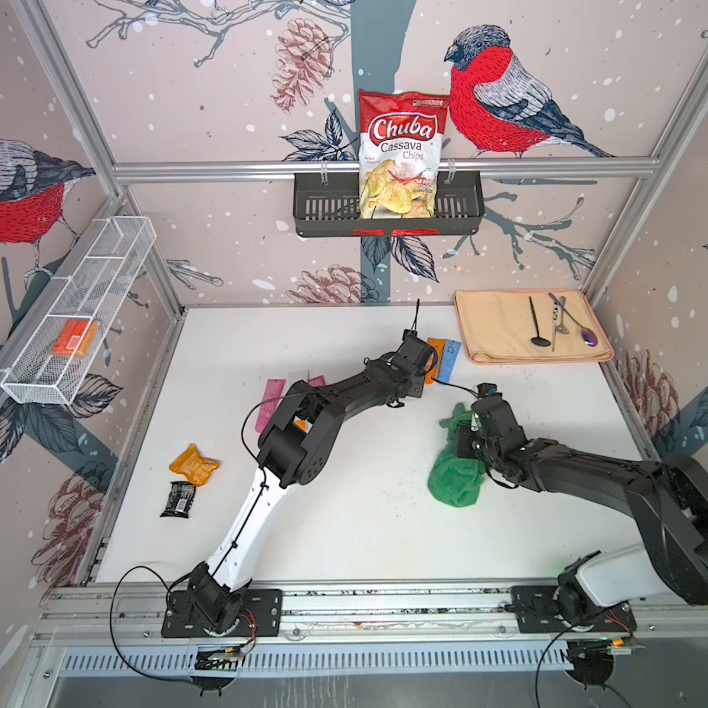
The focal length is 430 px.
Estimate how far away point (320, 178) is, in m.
0.93
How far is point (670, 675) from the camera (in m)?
0.70
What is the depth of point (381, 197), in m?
0.88
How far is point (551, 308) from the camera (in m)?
1.22
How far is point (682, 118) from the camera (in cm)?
85.9
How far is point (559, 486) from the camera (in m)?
0.61
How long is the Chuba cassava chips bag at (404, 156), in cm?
24.9
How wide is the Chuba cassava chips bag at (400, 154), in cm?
16.9
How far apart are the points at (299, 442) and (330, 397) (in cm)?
8.0
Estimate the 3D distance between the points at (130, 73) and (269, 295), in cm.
60.5
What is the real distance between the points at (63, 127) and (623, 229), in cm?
126.1
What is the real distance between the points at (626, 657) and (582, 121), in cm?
100.4
